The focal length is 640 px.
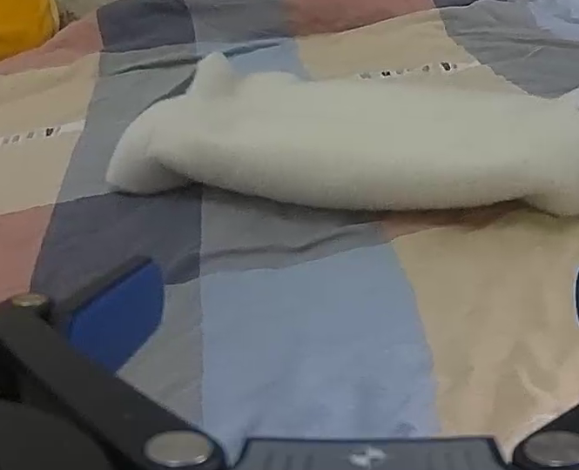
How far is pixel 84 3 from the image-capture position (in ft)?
4.389

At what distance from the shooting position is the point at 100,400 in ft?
0.234

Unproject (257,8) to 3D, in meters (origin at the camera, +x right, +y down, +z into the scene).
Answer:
(-0.060, -0.382, 1.046)

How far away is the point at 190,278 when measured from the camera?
21.64 inches

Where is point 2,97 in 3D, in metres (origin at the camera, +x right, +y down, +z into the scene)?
(-0.496, -0.211, 1.006)

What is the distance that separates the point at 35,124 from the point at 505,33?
73.8 centimetres

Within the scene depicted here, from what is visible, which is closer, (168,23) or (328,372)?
(328,372)

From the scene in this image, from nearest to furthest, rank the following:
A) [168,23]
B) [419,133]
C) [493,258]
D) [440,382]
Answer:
[440,382], [493,258], [419,133], [168,23]

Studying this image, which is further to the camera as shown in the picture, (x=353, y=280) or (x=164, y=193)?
(x=164, y=193)

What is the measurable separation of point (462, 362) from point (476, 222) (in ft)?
0.546

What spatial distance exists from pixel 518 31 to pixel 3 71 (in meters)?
0.907

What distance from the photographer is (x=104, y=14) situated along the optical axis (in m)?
1.096

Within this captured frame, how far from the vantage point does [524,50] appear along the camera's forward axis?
2.860ft

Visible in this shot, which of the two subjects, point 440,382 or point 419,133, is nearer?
point 440,382

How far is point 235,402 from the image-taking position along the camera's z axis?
1.378ft

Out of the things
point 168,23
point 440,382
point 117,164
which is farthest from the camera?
point 168,23

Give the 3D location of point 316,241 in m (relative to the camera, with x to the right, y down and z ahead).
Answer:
(0.024, 0.006, 0.573)

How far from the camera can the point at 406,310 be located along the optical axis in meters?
0.471

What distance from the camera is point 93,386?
7.4cm

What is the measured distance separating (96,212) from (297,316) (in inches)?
11.13

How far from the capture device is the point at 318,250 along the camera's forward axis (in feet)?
1.852

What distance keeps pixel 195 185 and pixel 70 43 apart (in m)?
0.601

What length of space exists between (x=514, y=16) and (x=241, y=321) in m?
0.772
